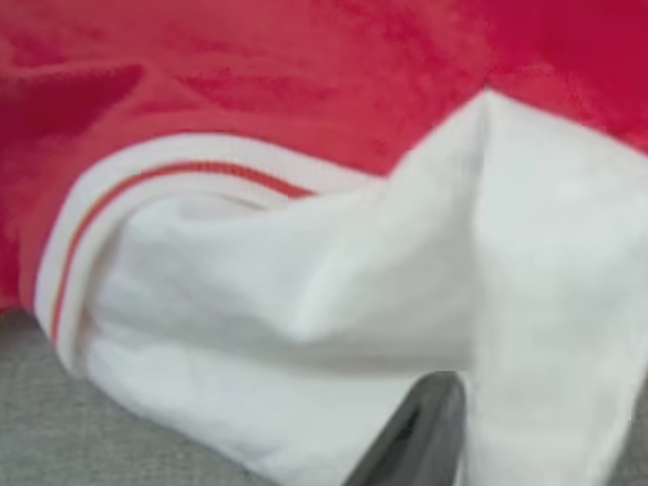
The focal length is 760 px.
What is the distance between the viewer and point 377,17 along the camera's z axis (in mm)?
161

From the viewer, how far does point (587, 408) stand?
0.307ft

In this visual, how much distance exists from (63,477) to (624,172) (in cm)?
12.4

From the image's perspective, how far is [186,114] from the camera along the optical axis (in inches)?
5.57

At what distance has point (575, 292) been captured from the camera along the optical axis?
0.303 feet

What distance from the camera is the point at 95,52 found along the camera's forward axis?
0.152 metres

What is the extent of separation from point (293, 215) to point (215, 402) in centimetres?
3.7

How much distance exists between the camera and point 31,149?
154mm

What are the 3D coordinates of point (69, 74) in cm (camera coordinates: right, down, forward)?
(-3.9, -2.7, 14.7)

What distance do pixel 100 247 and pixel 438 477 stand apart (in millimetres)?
67

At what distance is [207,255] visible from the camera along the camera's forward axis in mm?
123

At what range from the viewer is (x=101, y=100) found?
14.9 centimetres

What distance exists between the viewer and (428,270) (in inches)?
4.24

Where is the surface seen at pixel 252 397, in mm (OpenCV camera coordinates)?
(-11, 26, 132)

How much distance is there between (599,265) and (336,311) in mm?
38

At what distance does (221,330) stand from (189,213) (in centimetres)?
1.8

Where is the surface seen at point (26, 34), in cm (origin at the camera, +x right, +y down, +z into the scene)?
(-4.6, -3.3, 15.1)
